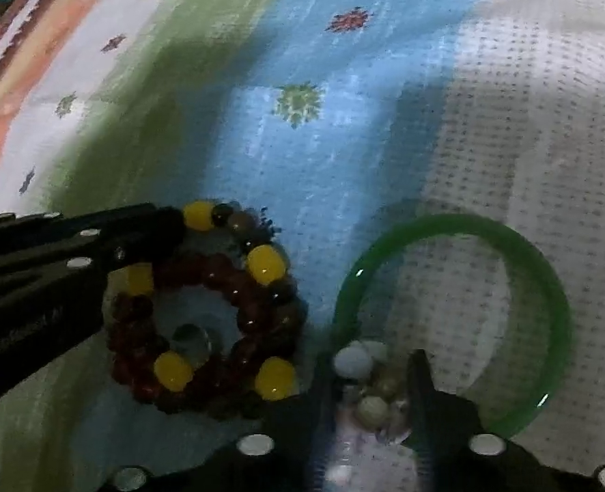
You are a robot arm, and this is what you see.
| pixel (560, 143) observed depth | 4.7 inches. |
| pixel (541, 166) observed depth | 4.8 inches. |
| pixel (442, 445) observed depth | 2.9 inches. |
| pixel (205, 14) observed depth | 9.0 inches. |
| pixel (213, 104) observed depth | 7.5 inches. |
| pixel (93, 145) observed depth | 8.6 inches. |
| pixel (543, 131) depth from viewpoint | 4.9 inches. |
